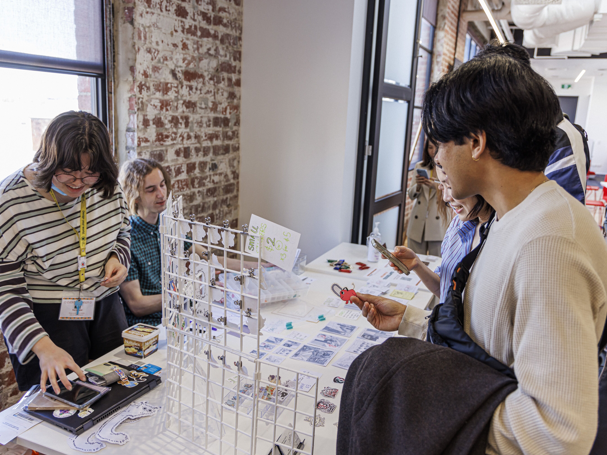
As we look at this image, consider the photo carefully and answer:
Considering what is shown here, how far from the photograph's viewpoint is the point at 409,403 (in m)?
0.83

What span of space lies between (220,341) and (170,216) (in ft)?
2.08

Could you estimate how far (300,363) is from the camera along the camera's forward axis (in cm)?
169

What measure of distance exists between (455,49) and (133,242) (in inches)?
253

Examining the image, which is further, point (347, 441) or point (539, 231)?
point (347, 441)

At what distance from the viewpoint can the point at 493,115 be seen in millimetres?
848

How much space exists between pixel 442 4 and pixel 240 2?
12.6ft

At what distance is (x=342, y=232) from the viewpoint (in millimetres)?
3645

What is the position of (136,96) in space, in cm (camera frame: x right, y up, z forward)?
(-98, 76, 271)

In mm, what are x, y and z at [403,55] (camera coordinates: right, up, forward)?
(878, 1521, 4126)

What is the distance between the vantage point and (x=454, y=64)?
284 inches

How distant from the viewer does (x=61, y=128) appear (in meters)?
1.60

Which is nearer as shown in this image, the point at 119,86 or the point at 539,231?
the point at 539,231

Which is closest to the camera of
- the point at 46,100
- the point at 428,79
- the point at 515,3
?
the point at 46,100

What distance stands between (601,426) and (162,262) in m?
1.47

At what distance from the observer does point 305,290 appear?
2.37 metres

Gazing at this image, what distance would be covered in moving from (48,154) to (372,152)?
2.50m

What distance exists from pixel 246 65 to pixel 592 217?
3284mm

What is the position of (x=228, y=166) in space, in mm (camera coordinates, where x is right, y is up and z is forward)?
(-598, 490, 3707)

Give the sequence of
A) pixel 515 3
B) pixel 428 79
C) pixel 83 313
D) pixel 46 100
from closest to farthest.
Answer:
1. pixel 83 313
2. pixel 46 100
3. pixel 515 3
4. pixel 428 79

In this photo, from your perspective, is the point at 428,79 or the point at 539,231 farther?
the point at 428,79

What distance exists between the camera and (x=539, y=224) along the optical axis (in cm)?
79

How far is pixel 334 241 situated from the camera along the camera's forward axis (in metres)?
3.65
